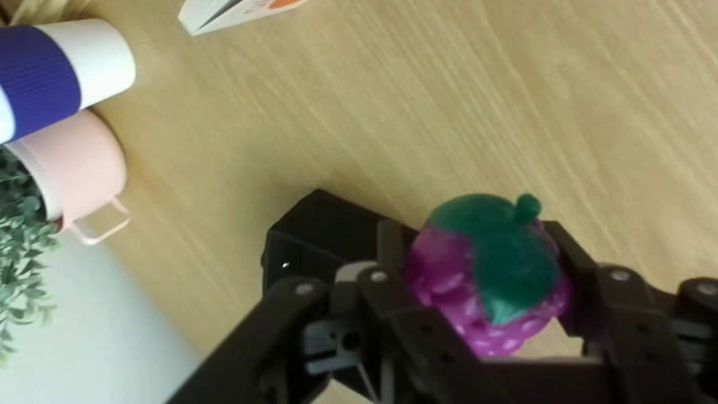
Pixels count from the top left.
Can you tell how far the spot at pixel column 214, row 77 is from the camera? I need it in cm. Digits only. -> 41.7
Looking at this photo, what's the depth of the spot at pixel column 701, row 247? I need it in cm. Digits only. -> 29.0
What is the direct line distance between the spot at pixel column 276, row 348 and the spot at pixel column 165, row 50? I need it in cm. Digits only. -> 39.7
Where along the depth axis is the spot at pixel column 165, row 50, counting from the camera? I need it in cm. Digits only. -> 42.8
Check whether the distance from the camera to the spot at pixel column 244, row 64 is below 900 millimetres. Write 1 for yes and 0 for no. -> 1
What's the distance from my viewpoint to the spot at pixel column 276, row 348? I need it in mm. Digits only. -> 98
